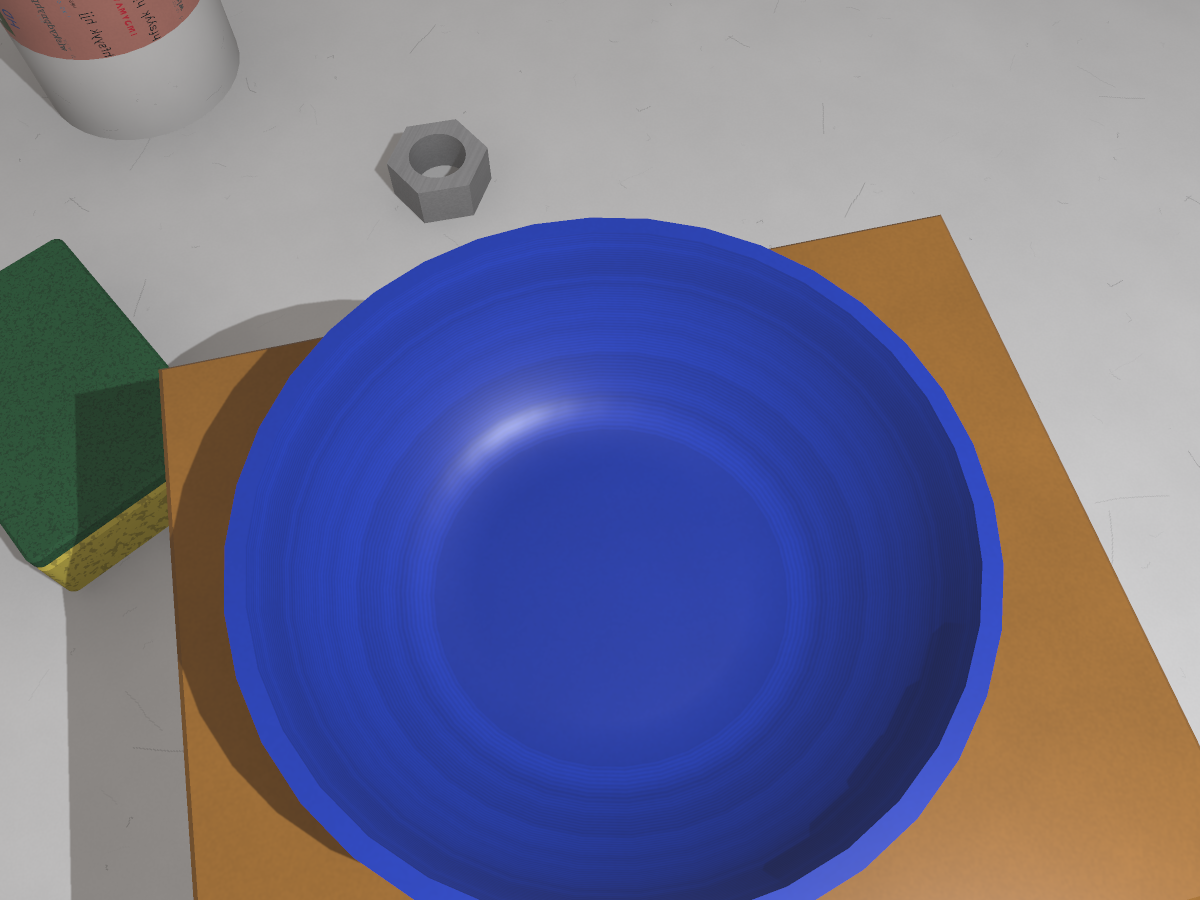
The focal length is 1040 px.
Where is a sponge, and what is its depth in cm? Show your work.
Position in the image: (76, 421)
Opposite edges: (84, 266), (84, 586)
Apparent size = 586 − 266 = 320 px
Physical size ≈ 10.5 cm
Distance from the camera = focal length × physical size / apparent size = 1040 × 10.5 / 320 = 34.1 cm
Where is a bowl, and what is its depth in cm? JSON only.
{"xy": [613, 573], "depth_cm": 17.7}
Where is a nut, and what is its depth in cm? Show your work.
Position in the image: (436, 152)
Opposite edges: (391, 178), (489, 163)
Apparent size = √((489 − 391)² + (178 − 163)²) = 99 px
Physical size ≈ 3.6 cm
Distance from the camera = focal length × physical size / apparent size = 1040 × 3.6 / 99 = 37.8 cm
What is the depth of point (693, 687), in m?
0.168
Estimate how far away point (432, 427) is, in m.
0.180
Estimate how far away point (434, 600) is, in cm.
17.4
